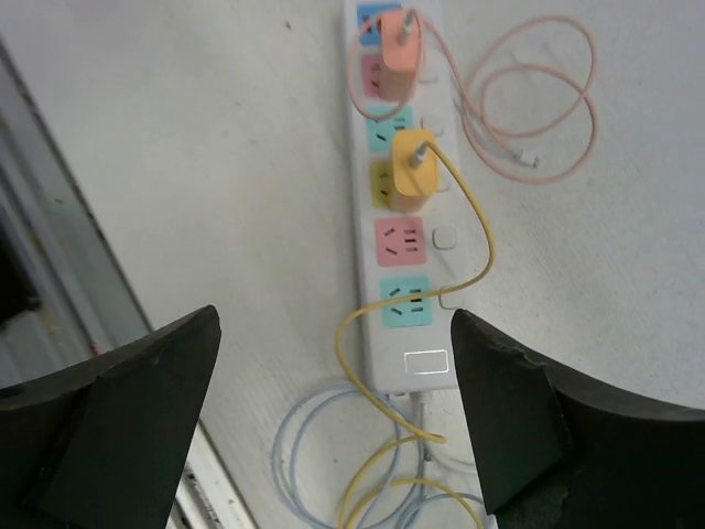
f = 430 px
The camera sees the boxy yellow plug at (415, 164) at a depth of 26.0cm.
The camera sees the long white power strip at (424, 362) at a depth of 29.0cm.
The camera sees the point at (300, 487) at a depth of 30.8cm.
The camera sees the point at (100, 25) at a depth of 35.2cm.
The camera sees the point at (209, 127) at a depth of 34.2cm.
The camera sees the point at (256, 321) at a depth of 32.3cm.
